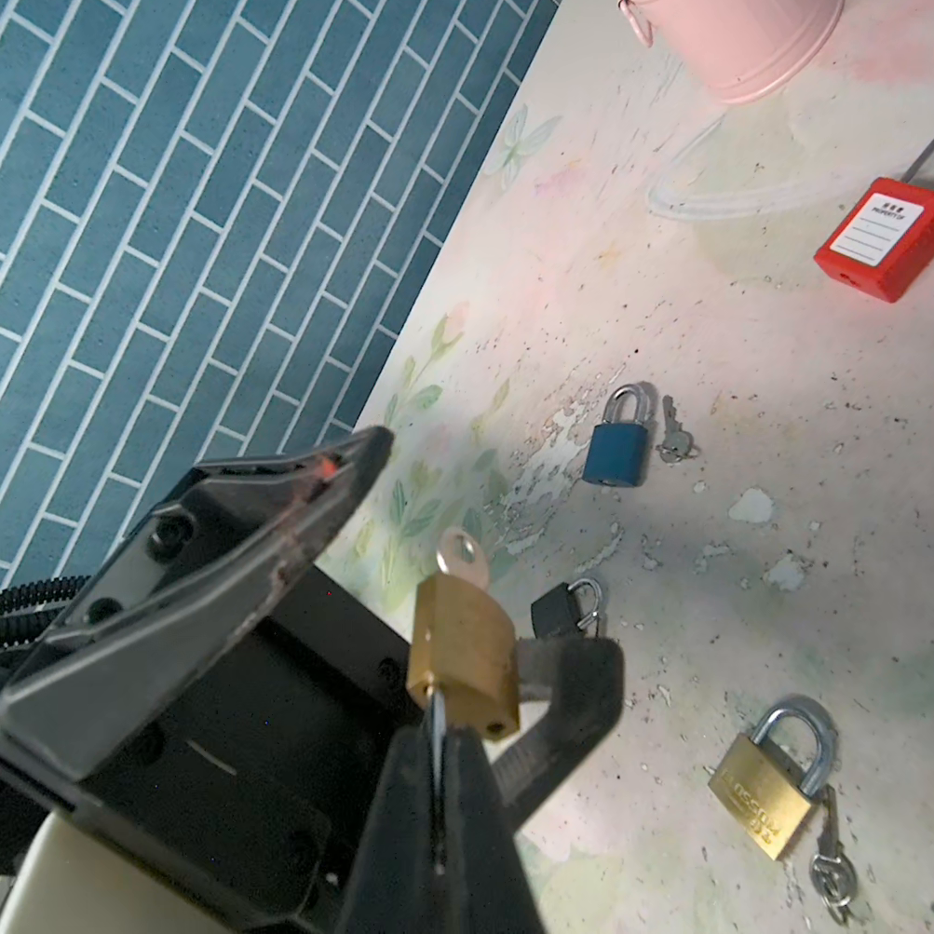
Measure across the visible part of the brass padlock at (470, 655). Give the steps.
Actual size ≈ 2.0 cm
Endpoints: (409, 649), (517, 661)
Apparent size = sqrt((517 - 409)^2 + (661 - 649)^2) = 109 px
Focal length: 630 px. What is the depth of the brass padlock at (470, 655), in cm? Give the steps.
Distance = focal length * actual size / apparent size = 630 * 2.0 / 109 = 11.6 cm
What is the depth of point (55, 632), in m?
0.125
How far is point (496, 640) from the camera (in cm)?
11.1
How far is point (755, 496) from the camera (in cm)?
31.6
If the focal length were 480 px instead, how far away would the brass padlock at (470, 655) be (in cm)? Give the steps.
Distance = focal length * actual size / apparent size = 480 * 2.0 / 109 = 8.8 cm
